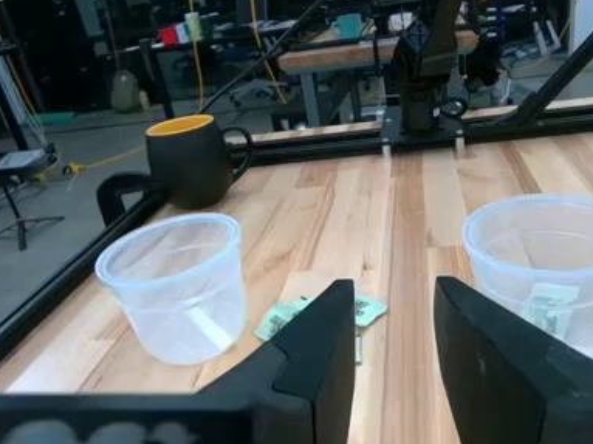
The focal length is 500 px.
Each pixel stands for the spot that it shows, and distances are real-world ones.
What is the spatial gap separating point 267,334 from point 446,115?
18.87 inches

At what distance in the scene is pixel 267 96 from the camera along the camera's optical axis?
4.562 metres

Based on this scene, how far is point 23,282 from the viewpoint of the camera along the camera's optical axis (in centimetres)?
268.8

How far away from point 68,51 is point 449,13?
5251 millimetres

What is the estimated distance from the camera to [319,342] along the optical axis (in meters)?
0.074

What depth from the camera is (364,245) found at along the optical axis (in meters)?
0.507

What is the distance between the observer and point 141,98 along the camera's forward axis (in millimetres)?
5235

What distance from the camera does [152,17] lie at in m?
4.718

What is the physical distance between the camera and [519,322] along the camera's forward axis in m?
0.078

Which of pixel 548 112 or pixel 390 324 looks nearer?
pixel 390 324

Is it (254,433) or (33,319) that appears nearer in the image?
(254,433)

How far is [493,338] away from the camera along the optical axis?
0.073 meters

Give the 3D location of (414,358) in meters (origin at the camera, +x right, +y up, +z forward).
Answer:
(0.083, -0.096, 0.346)

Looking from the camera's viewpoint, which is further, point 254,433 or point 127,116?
point 127,116

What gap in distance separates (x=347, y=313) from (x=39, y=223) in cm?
377.0

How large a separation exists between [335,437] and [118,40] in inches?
207.85

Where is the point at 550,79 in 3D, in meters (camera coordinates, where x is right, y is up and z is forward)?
(0.371, 0.209, 0.690)

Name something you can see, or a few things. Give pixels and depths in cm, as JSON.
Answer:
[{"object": "cups", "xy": [172, 285], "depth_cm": 34.4}]
